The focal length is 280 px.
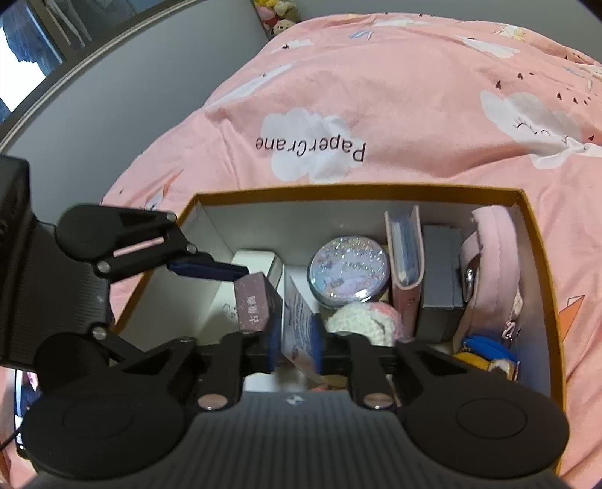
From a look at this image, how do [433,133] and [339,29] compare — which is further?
[339,29]

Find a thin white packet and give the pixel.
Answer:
(297, 320)

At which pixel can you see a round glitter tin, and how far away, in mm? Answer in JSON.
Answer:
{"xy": [347, 269], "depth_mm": 228}

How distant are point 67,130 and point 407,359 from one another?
1406 millimetres

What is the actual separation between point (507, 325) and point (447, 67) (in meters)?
0.37

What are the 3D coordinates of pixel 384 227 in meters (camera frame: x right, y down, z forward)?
(0.074, -0.022, 0.228)

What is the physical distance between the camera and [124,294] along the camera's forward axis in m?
0.29

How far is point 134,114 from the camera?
1094 mm

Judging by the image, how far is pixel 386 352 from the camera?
0.283 ft

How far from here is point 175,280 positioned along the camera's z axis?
0.25 m

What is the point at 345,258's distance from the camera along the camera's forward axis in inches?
9.25

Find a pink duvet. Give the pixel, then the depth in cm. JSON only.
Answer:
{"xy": [376, 94], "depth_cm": 32.2}

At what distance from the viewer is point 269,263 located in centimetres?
29.4

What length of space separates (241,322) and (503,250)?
171mm

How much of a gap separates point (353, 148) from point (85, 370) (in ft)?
1.15

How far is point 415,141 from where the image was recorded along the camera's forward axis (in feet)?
0.97

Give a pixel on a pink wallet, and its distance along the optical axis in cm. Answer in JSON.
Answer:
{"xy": [405, 263], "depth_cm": 16.8}

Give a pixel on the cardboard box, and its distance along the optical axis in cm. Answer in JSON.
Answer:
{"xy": [338, 190], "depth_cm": 21.4}

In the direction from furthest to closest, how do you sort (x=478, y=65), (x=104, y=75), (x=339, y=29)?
(x=104, y=75) > (x=339, y=29) > (x=478, y=65)

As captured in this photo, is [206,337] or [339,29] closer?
[206,337]

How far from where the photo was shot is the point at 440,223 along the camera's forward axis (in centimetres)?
20.4

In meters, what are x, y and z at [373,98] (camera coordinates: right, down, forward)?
(0.103, -0.206, 0.323)

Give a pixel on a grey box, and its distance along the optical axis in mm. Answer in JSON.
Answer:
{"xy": [442, 278], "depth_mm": 179}
